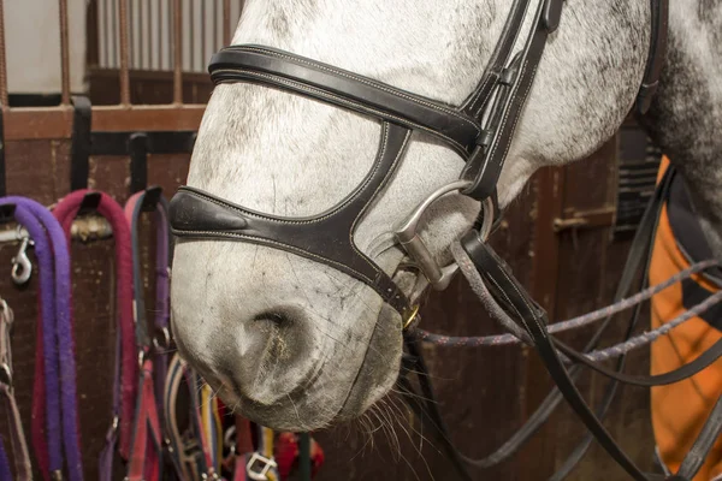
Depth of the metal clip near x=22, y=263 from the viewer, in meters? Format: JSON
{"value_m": 1.30}
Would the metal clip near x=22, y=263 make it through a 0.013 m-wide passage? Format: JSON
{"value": false}
